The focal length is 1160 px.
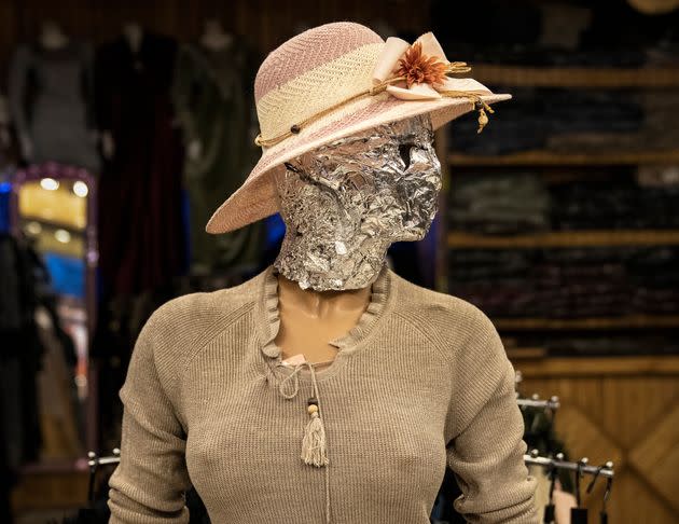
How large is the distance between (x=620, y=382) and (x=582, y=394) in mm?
172

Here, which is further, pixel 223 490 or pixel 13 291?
pixel 13 291

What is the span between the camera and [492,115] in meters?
4.62

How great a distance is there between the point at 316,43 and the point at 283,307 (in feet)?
1.37

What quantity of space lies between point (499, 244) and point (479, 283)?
0.59 feet

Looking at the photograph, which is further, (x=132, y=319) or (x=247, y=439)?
(x=132, y=319)

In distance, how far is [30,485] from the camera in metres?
5.41

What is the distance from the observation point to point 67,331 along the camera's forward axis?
208 inches

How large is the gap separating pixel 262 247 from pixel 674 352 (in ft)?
5.96

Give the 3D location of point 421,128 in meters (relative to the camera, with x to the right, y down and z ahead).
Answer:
(0.13, -0.20, 1.78)

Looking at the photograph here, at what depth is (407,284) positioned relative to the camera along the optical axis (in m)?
1.88

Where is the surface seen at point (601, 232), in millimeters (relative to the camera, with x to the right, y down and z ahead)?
(1089, -123, 4812)

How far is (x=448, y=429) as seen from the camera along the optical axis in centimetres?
182

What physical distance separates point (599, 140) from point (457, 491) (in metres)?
2.75

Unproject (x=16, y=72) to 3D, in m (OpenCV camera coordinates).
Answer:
(-1.42, -0.83, 5.10)

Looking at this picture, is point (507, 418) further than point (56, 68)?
No

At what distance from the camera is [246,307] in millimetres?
1837

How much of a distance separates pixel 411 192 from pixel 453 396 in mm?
325

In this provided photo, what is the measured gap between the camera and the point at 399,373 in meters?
1.75

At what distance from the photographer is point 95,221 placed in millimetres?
5203

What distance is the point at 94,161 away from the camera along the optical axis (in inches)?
202
